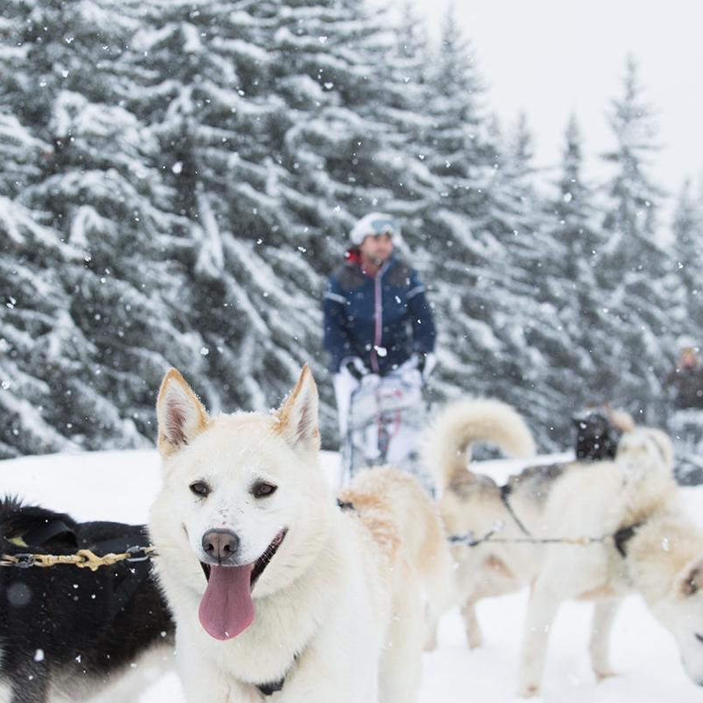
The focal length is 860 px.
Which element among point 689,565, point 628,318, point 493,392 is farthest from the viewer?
point 628,318

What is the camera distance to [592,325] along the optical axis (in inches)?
1045

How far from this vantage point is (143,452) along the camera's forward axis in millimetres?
10830

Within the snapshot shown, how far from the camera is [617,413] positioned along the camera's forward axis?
5624mm

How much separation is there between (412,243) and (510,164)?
7570 millimetres

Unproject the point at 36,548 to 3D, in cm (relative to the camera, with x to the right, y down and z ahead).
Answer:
(-112, 70, 293)

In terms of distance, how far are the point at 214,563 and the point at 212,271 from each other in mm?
14458

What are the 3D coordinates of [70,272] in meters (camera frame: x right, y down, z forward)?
(-4.96, -1.40, 14.93)

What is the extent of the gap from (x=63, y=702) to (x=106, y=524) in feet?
2.53

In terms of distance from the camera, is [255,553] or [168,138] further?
[168,138]

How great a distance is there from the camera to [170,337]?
1576 centimetres

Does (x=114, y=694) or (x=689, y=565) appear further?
(x=689, y=565)

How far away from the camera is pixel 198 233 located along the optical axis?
55.2ft

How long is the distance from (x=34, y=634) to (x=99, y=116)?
45.7 ft

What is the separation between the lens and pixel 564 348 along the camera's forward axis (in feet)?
81.6

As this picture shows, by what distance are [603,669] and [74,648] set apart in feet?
10.8

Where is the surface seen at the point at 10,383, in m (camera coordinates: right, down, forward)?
(-5.33, 0.49, 13.05)

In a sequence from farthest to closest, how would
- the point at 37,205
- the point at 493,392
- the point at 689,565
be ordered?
the point at 493,392 > the point at 37,205 > the point at 689,565

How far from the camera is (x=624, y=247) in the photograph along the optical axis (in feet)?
89.1

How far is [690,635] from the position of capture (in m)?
4.53

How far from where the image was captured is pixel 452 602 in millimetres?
5214

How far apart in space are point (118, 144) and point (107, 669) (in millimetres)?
13994

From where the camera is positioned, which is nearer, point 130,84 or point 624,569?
point 624,569
